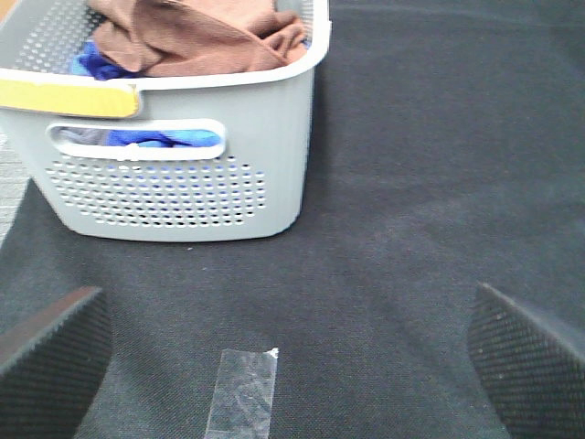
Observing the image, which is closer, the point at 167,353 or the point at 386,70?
the point at 167,353

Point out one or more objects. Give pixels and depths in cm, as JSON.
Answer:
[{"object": "grey basket", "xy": [184, 184], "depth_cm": 35.6}, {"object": "towel", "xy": [196, 37], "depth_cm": 46.3}]

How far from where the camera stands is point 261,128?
316 millimetres

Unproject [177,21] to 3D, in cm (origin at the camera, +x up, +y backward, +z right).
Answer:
(17.7, -45.2, -11.2)

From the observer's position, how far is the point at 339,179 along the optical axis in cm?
48.5

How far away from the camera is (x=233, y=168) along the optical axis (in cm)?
34.6

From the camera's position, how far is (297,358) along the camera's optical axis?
1.181ft

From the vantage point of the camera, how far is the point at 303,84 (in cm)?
30.4

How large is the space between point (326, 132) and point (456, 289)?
0.233 meters

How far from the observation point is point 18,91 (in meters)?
0.279

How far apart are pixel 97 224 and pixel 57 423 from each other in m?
0.337

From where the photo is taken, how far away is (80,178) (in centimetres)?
35.5

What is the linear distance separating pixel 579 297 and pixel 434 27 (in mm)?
452

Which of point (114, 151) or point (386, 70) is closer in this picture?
point (114, 151)

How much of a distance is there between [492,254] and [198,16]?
1.188 feet

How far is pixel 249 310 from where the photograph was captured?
1.268ft

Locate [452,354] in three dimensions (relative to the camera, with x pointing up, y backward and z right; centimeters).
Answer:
(-12.3, -36.2, 12.8)

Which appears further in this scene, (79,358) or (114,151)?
(114,151)
